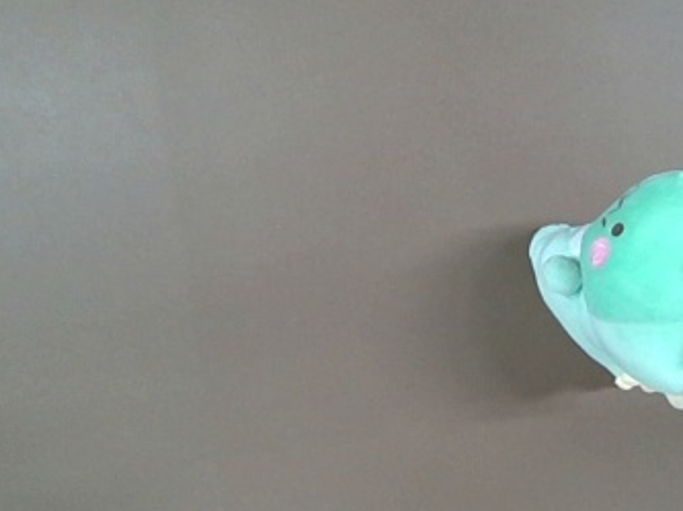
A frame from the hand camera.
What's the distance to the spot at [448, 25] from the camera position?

Around 564 millimeters.

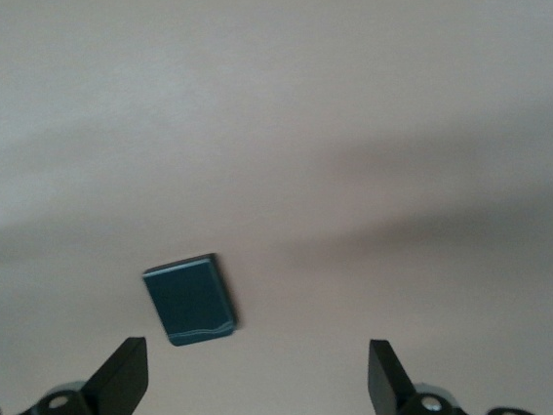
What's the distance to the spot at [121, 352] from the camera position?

Around 136 millimeters.

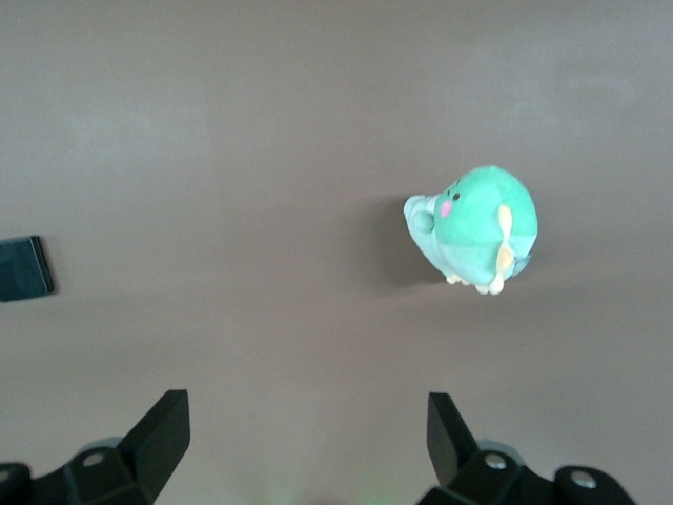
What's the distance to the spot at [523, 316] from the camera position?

Around 608 millimeters.

